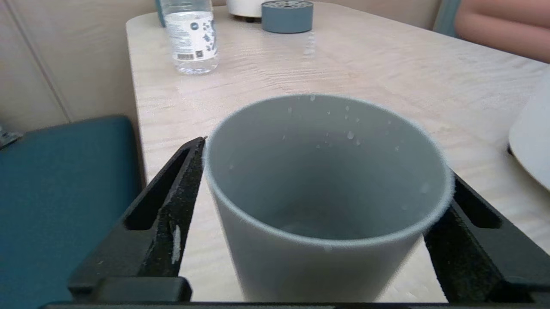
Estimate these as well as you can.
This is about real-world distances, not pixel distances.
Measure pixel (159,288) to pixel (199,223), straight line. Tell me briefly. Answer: They're about 0.152m apart.
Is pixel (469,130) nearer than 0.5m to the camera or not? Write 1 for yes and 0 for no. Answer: 1
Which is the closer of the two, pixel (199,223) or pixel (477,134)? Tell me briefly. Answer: Pixel (199,223) is closer.
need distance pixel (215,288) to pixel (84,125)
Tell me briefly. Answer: ~0.957m
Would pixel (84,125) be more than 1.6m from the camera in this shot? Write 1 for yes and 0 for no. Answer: 0
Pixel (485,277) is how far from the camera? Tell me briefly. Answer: 0.072m from the camera.
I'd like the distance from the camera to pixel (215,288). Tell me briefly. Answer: Approximately 0.171m.
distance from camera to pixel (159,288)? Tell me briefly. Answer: The camera is 0.063m from pixel (159,288).
